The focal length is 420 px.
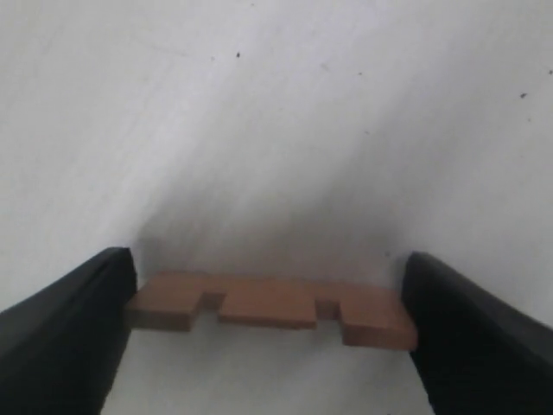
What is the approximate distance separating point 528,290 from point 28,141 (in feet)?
0.520

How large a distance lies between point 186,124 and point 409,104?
6.6 cm

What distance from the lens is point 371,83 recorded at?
123 mm

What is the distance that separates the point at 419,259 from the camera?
0.112 m

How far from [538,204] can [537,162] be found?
12mm

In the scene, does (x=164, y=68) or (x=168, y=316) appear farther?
(x=164, y=68)

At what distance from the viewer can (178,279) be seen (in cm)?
12.9

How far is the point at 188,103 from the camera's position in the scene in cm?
12.8

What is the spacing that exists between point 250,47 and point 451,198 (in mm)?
74

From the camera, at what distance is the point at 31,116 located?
0.132 m

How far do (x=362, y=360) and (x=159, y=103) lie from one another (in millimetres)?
102

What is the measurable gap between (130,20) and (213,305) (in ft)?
0.283

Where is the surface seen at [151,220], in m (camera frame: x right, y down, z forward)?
(-0.039, 0.010, 0.135)

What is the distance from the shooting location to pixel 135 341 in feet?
0.462

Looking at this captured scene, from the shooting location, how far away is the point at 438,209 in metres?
0.127

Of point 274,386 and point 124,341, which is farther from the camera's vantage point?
point 274,386

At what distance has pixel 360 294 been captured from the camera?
12.5cm

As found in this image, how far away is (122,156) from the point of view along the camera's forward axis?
13.2 cm

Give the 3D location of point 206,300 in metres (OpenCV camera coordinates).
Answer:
(-0.019, 0.031, 0.120)

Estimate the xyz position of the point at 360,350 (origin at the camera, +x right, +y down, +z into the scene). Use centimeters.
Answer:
(2.7, 5.1, 13.5)
